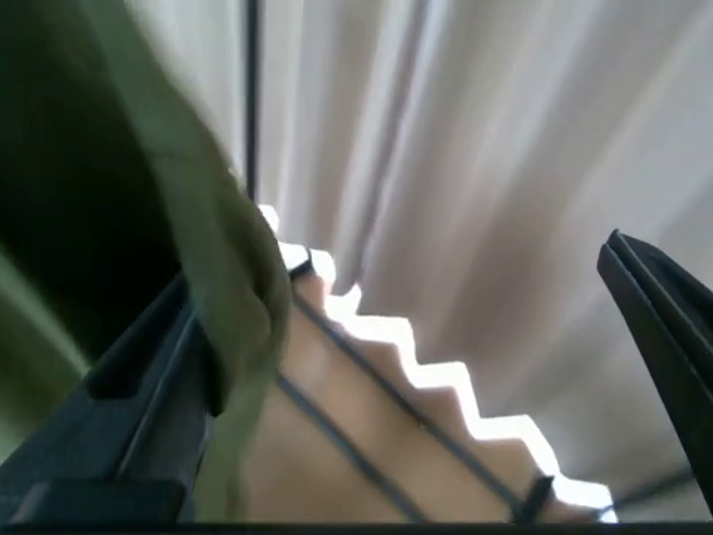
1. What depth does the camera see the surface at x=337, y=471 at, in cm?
87.2 cm
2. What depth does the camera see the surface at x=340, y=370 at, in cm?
97.6 cm
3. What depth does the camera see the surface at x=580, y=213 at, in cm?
59.9 cm
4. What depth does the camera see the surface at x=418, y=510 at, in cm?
85.1 cm
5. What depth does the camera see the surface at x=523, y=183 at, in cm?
62.0 cm
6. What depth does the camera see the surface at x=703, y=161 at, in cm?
47.0 cm
